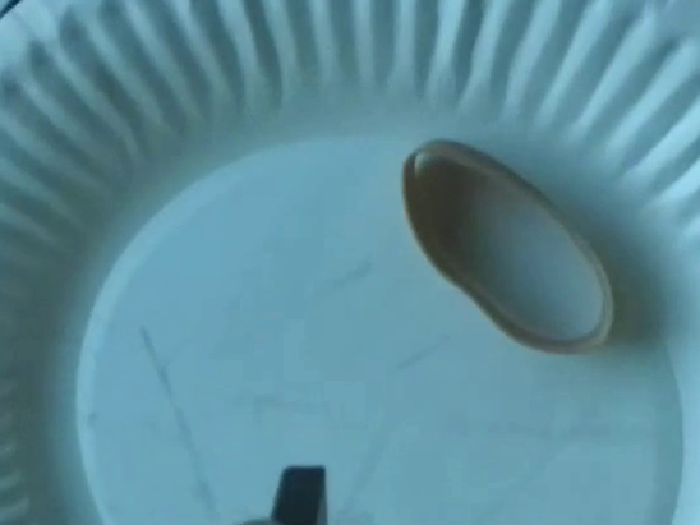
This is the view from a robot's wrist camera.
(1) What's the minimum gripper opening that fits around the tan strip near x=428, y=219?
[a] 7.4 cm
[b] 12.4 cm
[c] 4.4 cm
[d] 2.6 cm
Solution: d
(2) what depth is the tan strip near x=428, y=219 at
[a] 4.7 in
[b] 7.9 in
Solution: b
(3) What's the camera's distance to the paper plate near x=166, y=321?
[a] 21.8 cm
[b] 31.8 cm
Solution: a
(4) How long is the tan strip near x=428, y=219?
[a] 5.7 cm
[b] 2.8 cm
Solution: a
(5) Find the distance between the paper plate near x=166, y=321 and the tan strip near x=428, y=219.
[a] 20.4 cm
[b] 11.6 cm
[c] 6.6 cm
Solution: c
